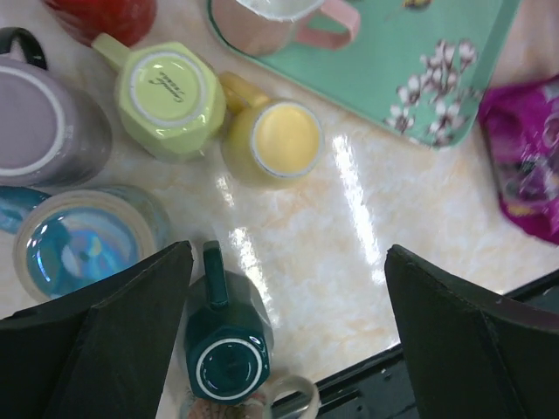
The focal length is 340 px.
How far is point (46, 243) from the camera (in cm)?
20.5
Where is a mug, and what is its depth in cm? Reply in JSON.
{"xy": [272, 146], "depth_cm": 24.3}
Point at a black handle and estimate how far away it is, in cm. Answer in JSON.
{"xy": [33, 54], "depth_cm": 27.3}
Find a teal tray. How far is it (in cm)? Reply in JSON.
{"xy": [414, 73], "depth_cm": 36.9}
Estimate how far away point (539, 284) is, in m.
0.444
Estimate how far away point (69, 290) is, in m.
0.209
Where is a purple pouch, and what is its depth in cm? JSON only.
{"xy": [519, 115], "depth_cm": 33.6}
